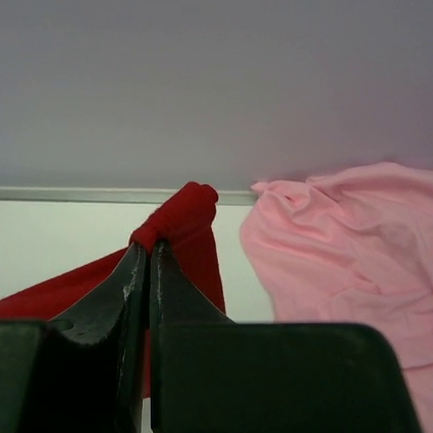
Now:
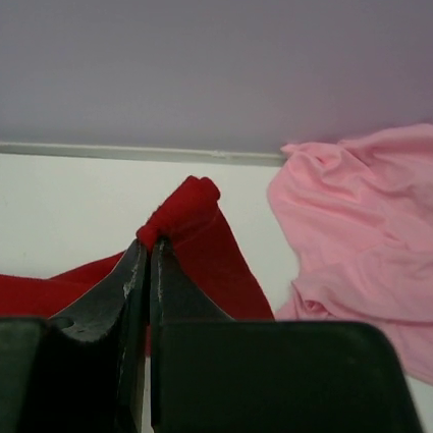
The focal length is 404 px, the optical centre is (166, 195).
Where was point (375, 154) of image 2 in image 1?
[343, 191]
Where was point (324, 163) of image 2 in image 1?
[294, 202]
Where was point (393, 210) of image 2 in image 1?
[363, 248]
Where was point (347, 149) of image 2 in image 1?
[316, 187]
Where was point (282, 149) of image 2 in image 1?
[253, 187]
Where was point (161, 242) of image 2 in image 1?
on the gripper
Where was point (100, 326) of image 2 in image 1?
on the gripper
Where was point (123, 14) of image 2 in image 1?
[81, 71]
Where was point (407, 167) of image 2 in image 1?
[374, 205]
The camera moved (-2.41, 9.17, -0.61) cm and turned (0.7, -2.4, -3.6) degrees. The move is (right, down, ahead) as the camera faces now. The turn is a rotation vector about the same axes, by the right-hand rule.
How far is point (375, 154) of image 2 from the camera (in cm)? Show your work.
Same point in image 1: (343, 191)
Lens distortion: small
Without the rotation = (343, 191) rotated by (-0.7, 2.4, 3.6) degrees = (363, 208)
Disparity in y = 208 - 154 = 54 px
Pixels from centre = 208 - 195 = 13 px
Depth = (focal length * move down - pixels from centre * move ahead) / disparity = (404 * 9.17 - 13 * (-0.61)) / 54 = (3704.68 - (-7.93)) / 54 = 3712.61 / 54 = 68.8 cm
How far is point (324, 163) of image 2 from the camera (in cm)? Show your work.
Same point in image 1: (294, 202)
Lens distortion: small
Without the rotation = (294, 202) rotated by (-0.7, 2.4, 3.6) degrees = (312, 216)
Disparity in y = 216 - 163 = 53 px
Pixels from centre = 216 - 195 = 21 px
Depth = (focal length * move down - pixels from centre * move ahead) / disparity = (404 * 9.17 - 21 * (-0.61)) / 53 = (3704.68 - (-12.81)) / 53 = 3717.49 / 53 = 70.1 cm
